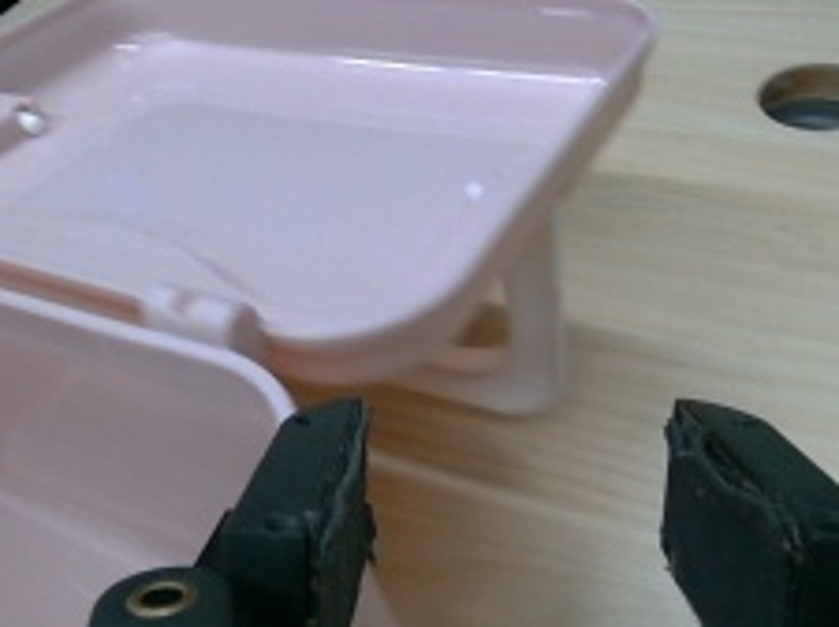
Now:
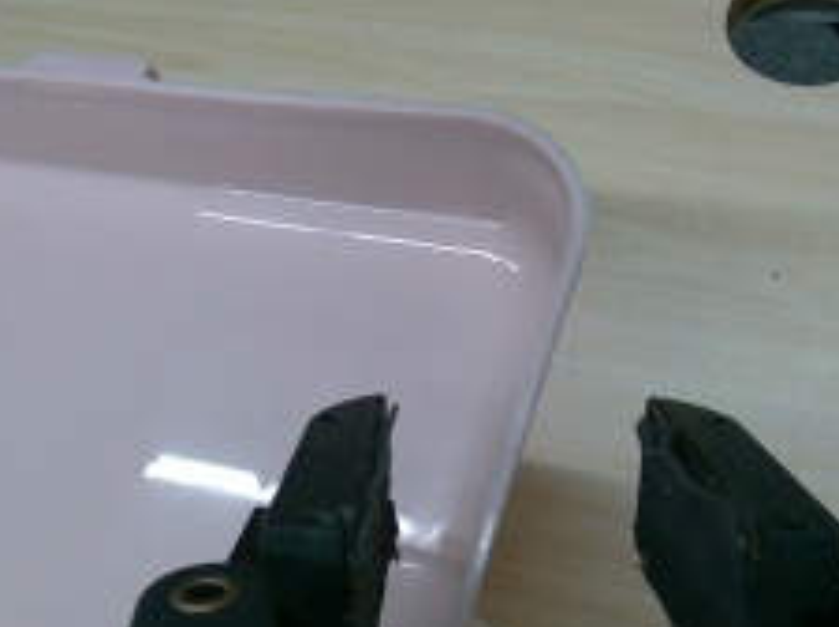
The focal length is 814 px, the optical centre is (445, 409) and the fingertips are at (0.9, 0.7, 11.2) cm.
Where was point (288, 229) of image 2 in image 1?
[443, 75]
